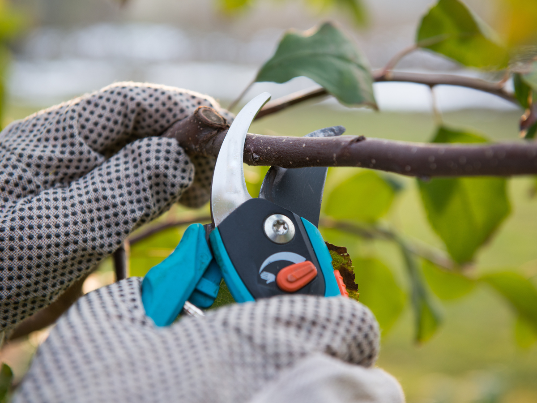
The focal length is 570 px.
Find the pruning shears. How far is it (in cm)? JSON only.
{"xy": [248, 237], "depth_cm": 25.1}
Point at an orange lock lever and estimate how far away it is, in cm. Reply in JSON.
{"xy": [296, 276], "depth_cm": 24.5}
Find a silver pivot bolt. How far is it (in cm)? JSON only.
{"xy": [279, 228], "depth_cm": 25.6}
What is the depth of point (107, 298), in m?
0.237
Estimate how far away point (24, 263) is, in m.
0.280
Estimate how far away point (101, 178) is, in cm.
29.9
